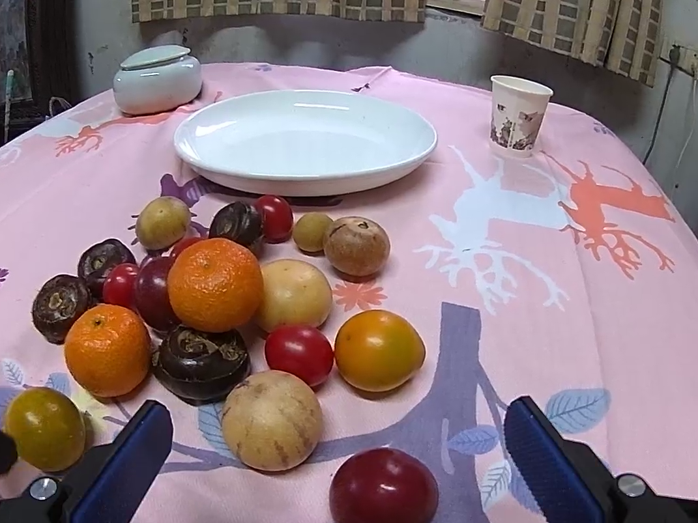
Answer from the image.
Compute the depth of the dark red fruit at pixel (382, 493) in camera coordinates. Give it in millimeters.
121
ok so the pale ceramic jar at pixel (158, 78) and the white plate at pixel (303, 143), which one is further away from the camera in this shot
pale ceramic jar
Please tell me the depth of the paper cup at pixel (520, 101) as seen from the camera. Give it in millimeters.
360
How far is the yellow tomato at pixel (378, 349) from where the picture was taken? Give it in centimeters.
17
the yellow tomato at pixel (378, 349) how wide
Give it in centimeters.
4
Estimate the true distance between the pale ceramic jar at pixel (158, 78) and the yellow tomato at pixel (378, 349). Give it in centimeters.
50
